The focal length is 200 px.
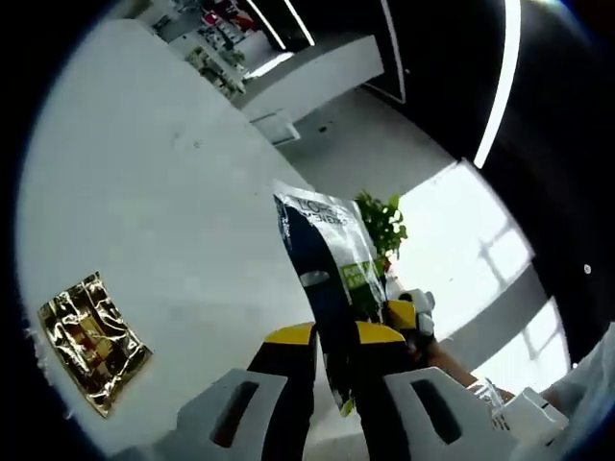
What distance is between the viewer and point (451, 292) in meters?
1.91

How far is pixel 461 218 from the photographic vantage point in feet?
6.67

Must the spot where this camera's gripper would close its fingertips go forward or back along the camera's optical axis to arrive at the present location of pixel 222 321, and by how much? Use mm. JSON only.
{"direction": "forward", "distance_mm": 24}

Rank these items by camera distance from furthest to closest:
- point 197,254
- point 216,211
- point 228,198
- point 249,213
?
1. point 249,213
2. point 228,198
3. point 216,211
4. point 197,254

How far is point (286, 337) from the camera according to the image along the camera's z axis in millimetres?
90

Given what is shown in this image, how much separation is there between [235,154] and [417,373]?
1.622 feet

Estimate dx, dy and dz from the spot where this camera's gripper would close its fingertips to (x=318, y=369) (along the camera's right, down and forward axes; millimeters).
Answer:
(-9, 119, 96)

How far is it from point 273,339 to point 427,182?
8.490 feet

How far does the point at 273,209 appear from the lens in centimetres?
43.3

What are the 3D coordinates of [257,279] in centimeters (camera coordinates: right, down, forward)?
(-8.6, 5.3, 23.4)

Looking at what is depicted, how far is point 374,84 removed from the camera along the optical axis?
101.89 inches

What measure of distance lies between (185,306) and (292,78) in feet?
8.29

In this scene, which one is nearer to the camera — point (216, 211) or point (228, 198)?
point (216, 211)

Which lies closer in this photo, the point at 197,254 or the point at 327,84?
the point at 197,254

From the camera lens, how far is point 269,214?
1.293 feet

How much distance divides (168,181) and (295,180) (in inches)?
31.84

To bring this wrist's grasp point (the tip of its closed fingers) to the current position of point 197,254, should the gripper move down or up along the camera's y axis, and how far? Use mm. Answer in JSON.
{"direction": "up", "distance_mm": 33}

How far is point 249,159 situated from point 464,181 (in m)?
2.56

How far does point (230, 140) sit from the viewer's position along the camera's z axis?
0.42 m

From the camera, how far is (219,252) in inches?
7.87

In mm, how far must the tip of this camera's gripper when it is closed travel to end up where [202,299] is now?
106

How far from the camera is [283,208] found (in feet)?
0.37

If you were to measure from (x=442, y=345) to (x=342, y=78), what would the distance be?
11.192 ft

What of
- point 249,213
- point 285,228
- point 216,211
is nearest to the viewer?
point 285,228

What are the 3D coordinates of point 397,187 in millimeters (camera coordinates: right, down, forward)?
(844, -590, 2321)

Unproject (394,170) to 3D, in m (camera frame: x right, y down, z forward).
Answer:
(0.838, -0.829, 2.370)

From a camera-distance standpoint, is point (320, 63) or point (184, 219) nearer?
point (184, 219)
